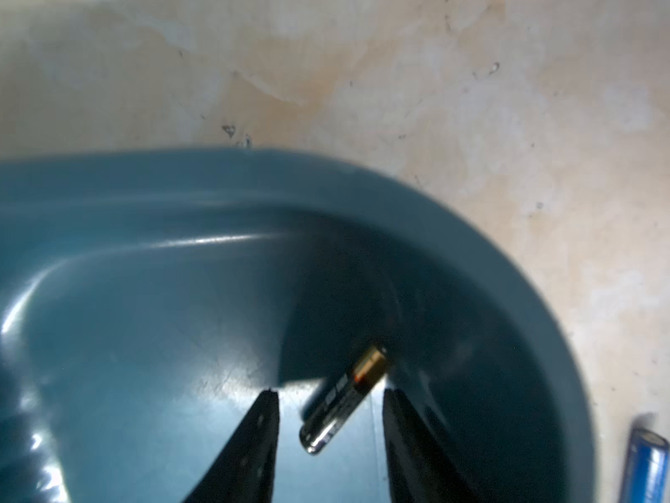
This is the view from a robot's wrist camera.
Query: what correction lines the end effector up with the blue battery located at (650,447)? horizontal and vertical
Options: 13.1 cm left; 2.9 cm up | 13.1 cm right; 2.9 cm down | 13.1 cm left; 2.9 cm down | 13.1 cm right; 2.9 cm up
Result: 13.1 cm right; 2.9 cm down
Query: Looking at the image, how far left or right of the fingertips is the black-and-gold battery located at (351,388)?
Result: 1.2 cm right
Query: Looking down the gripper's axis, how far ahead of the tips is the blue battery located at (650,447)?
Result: 0.5 cm
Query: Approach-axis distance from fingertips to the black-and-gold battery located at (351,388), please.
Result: 0.9 cm
